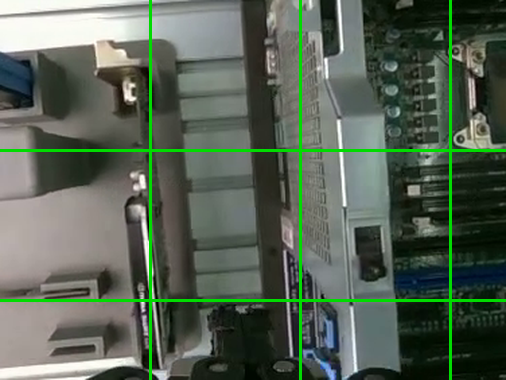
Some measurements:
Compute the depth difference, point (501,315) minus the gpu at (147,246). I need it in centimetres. 8.6 cm.
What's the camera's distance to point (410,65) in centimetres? 34.4 cm.
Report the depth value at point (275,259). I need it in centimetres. 34.8 cm.
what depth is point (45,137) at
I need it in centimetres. 22.1 cm.
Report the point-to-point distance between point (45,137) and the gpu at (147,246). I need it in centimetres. 8.1 cm.
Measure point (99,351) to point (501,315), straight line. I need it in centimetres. 26.1 cm.
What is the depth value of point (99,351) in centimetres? 32.9 cm.
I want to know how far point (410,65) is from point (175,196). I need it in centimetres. 17.3 cm.
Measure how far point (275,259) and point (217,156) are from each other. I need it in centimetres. 7.7 cm.
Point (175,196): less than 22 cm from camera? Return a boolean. False
